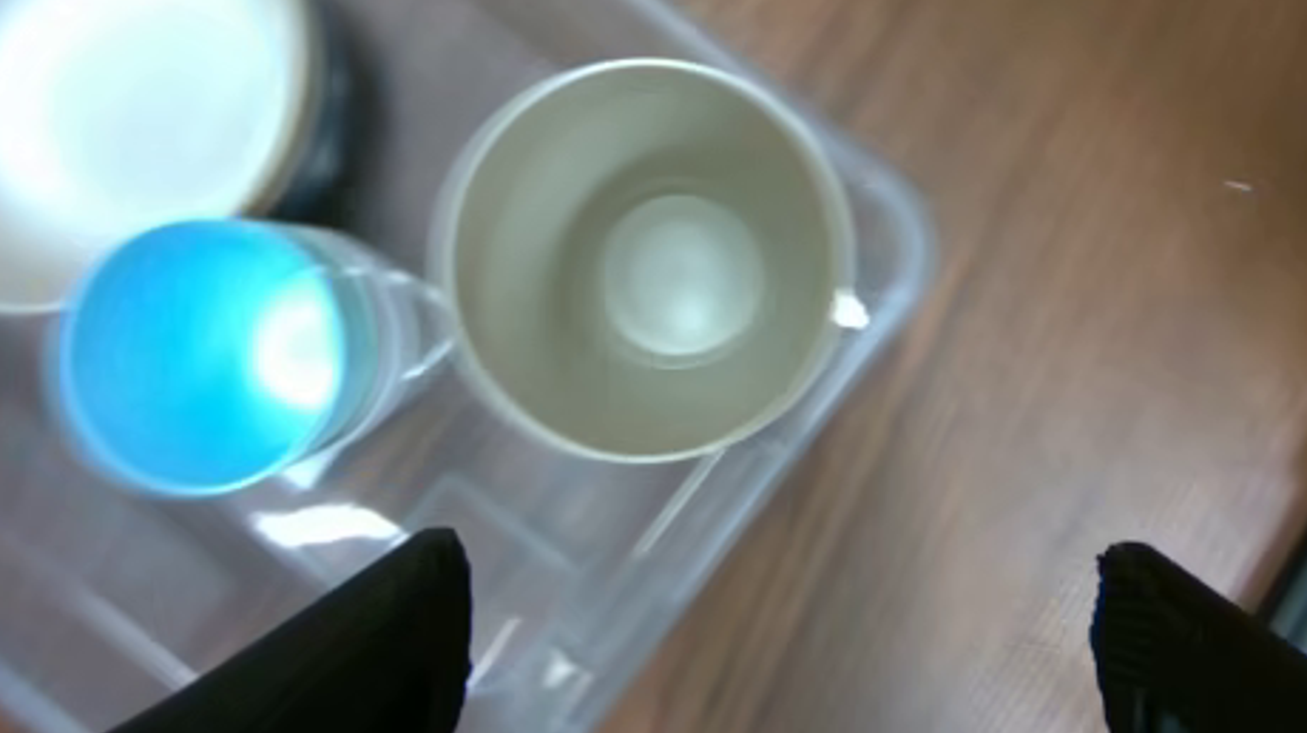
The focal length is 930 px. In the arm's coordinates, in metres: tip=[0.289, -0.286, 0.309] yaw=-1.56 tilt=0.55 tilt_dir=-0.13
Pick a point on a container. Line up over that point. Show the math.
Container: pixel (78, 589)
Spot straight below the gripper: (737, 428)
Gap right in the image ≈ -0.269 m
Gap up in the image ≈ -0.087 m
Image right, in the arm's axes = (cos(yaw), sin(yaw)) = (cos(-1.56), sin(-1.56)) = (0.011, -1.000)
Image up, in the arm's axes = (-sin(yaw), cos(yaw)) = (1.000, 0.011)
Move = gap right × image right + gap up × image up = -0.269 × (0.011, -1.000) + (-0.087) × (1.000, 0.011) = (-0.090, 0.268) m
Goal = tip + move = (0.289, -0.286) + (-0.090, 0.268) = (0.199, -0.018) m
Distance to move = √((-0.090)² + 0.268²) = 0.283 m
Already lined up (within 0.02 m)? 0.283 ≥ 0.02, so no
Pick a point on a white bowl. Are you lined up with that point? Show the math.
White bowl: pixel (95, 18)
Spot straight below the gripper: (737, 428)
Gap right in the image ≈ -0.243 m
Gap up in the image ≈ 0.140 m
Image right, in the arm's axes = (cos(yaw), sin(yaw)) = (cos(-1.56), sin(-1.56)) = (0.011, -1.000)
Image up, in the arm's axes = (-sin(yaw), cos(yaw)) = (1.000, 0.011)
Move = gap right × image right + gap up × image up = -0.243 × (0.011, -1.000) + 0.140 × (1.000, 0.011) = (0.137, 0.245) m
Goal = tip + move = (0.289, -0.286) + (0.137, 0.245) = (0.426, -0.041) m
Distance to move = √(0.137² + 0.245²) = 0.281 m
Lined up (within 0.02 m)? 0.281 ≥ 0.02, so no
